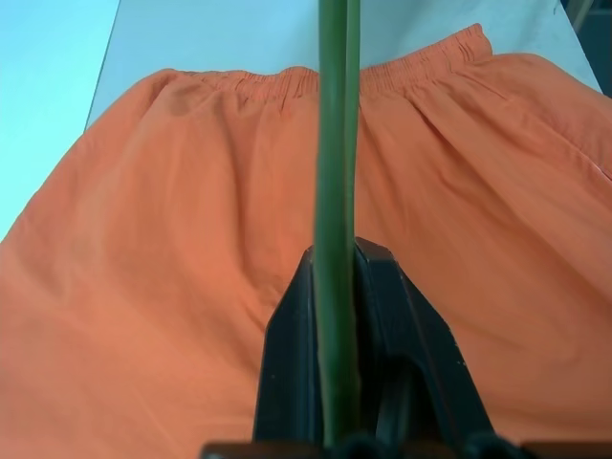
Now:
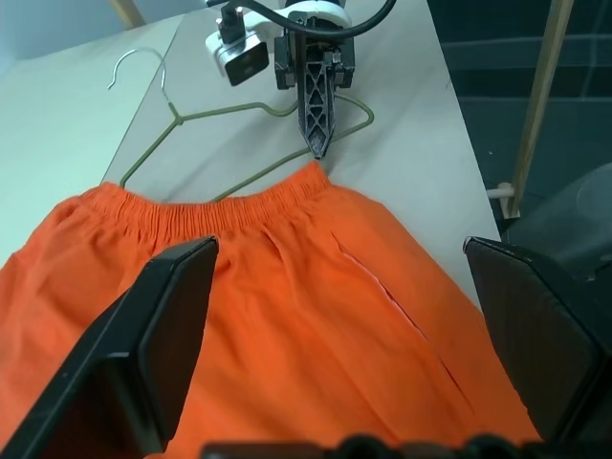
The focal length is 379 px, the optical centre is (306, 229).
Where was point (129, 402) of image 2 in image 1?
on the gripper
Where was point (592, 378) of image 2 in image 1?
on the gripper
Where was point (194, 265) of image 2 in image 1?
on the gripper
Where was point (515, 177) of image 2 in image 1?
hidden
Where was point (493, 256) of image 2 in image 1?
on the gripper
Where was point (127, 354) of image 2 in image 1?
on the gripper
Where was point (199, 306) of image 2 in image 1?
on the gripper
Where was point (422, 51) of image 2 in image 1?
out of view
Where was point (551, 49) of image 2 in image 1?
out of view
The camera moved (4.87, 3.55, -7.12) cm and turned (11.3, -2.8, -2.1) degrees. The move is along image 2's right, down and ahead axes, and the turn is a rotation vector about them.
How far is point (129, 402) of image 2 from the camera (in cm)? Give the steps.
In image 1: it moves with the camera, so can't triangulate
Depth: about 6.3 cm
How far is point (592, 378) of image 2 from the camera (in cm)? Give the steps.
In image 1: it moves with the camera, so can't triangulate
Depth: about 6.1 cm
